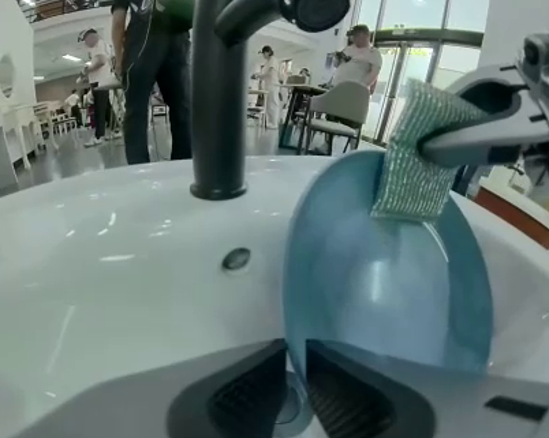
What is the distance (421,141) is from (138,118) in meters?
1.36

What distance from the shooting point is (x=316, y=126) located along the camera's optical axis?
159.5 cm

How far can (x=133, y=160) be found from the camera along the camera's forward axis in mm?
1149

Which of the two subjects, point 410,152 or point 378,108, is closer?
point 410,152

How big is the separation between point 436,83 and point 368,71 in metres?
2.54

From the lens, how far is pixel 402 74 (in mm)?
3561

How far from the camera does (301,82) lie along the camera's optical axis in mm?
1897

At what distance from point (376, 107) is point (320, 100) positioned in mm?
4059

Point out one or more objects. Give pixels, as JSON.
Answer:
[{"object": "plate", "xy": [391, 287]}]

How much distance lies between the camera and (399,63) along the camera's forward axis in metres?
3.53

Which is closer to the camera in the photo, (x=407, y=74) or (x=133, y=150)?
(x=133, y=150)

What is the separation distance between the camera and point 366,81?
198.7 centimetres

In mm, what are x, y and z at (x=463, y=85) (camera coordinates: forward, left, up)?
(121, -157, 123)

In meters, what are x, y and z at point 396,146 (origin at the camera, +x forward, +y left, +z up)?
(0.146, -0.096, 0.061)

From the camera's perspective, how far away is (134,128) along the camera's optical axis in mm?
1051

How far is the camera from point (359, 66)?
6.299ft

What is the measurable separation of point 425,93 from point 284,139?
2.61 meters
